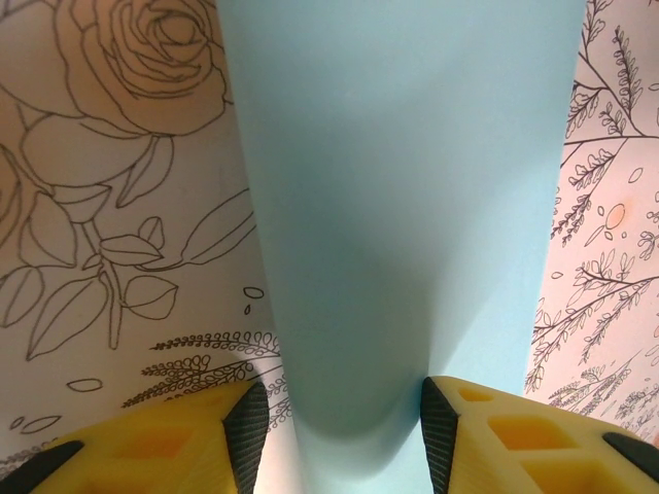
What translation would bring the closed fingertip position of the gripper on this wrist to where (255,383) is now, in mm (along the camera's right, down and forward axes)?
(-19, -4, -4)

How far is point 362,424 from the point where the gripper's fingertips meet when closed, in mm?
19

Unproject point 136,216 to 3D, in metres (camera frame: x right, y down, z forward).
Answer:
(-0.033, -0.005, 0.066)

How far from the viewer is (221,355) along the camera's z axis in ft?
0.28

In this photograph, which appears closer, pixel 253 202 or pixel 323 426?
pixel 253 202

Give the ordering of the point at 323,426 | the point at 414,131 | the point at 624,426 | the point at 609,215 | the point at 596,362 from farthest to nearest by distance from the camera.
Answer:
1. the point at 624,426
2. the point at 596,362
3. the point at 609,215
4. the point at 323,426
5. the point at 414,131

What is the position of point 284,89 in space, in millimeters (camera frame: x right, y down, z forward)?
(-8, -27, 67)

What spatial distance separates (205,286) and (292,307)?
0.02 metres

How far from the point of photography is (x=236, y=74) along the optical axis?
6.5 cm

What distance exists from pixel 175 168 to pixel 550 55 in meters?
0.09

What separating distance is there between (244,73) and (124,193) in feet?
0.09

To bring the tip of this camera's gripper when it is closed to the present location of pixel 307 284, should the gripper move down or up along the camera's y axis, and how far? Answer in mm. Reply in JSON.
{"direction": "up", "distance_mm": 27}

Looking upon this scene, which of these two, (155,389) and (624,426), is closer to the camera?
(155,389)

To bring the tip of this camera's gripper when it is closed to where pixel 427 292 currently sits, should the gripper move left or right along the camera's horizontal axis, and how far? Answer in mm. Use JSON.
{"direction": "right", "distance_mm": 21}

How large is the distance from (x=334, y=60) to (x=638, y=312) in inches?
6.67

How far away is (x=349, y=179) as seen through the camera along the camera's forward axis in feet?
0.26

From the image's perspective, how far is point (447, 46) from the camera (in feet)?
0.25

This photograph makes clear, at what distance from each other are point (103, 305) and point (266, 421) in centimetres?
4.8

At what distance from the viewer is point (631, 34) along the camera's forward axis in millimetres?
101

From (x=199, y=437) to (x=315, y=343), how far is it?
0.109ft

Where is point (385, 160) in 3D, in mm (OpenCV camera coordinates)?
(10, -17, 79)

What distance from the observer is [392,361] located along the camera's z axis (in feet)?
0.33

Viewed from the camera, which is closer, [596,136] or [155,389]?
[155,389]

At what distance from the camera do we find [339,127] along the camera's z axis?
0.07m

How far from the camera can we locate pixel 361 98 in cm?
7.3

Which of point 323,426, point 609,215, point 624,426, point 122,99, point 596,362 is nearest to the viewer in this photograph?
point 122,99

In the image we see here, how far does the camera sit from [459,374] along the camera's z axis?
0.12 meters
